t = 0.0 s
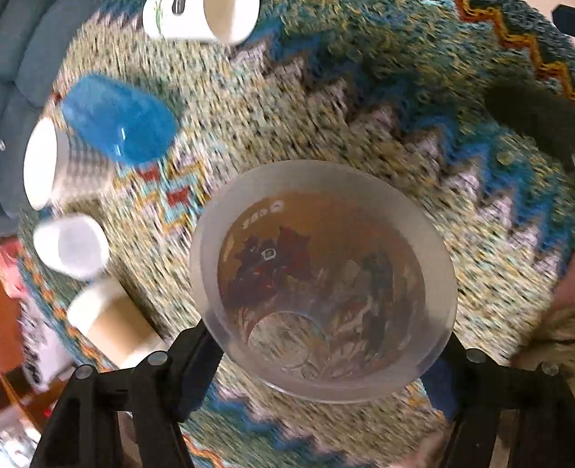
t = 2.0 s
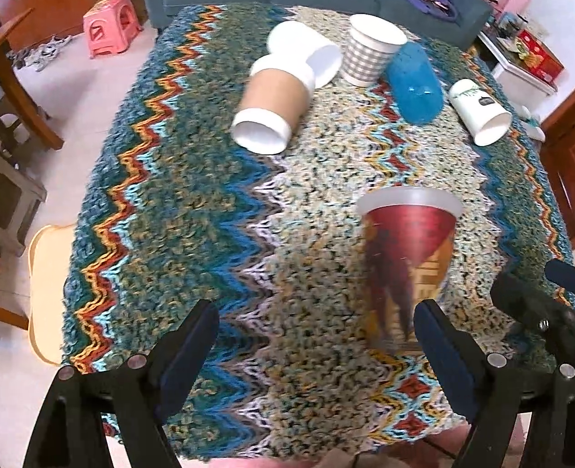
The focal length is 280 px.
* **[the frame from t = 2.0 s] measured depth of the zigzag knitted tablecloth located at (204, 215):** 23.3 cm
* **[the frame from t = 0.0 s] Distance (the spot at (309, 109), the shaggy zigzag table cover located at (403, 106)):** 6.7 cm
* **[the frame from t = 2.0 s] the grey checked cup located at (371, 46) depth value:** 25.4 cm
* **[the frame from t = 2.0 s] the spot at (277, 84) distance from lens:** 22.4 cm
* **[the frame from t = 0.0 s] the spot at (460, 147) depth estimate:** 16.0 cm
